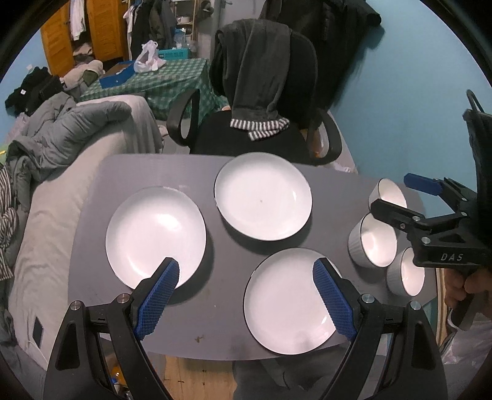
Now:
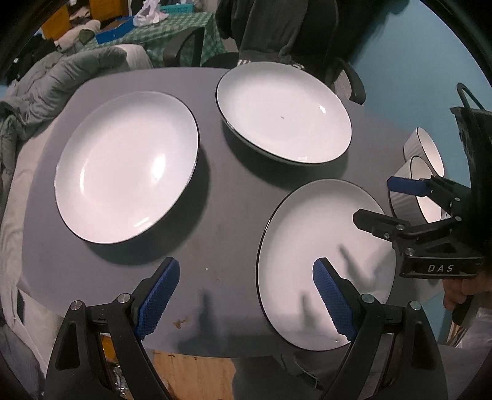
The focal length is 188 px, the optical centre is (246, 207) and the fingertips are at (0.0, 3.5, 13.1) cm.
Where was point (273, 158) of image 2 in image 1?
[253, 238]
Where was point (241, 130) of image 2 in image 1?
[231, 220]
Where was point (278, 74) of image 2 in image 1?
[259, 162]
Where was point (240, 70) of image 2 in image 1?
[231, 164]
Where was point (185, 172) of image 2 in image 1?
[199, 251]
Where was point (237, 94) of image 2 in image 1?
[228, 186]
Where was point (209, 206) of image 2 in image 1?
[214, 268]
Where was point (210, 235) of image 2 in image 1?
[216, 285]
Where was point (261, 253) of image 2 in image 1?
[246, 295]
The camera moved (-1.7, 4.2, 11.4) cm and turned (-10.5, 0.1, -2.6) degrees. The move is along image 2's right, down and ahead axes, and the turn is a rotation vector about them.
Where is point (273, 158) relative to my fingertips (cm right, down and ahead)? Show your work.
In image 1: (253, 238)
Lens distortion: small
Without the rotation = (253, 238) rotated by (10.5, -0.1, 2.6) degrees = (252, 204)
Shift in y = 204 - 158 = 46 px
Pixels from centre = 204 - 207 = -3 px
Depth = (focal length · move down - pixels from centre · move ahead) / shift = (188 · 4.2 - (-3) · 11.4) / 46 = (789.6 - (-34.2)) / 46 = 823.8 / 46 = 17.9 cm
Right of the camera ≈ 2.7 cm
Down from the camera ≈ -4.8 cm
From the fingertips = (right, down, depth) - fingertips = (2.7, -4.8, 17.9) - (0.0, 3.5, 13.1) = (2.7, -8.3, 4.8) cm
Would the fingertips close on that exact spot? no
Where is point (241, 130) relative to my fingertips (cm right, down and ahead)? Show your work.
In image 1: (231, 220)
Lens distortion: too large to triangulate
Depth by eye ≈ 19.1 cm
Right of the camera ≈ -0.5 cm
Down from the camera ≈ -8.2 cm
From the fingertips = (right, down, depth) - fingertips = (-0.5, -8.2, 19.1) - (0.0, 3.5, 13.1) = (-0.5, -11.7, 6.0) cm
Would the fingertips close on that exact spot? no
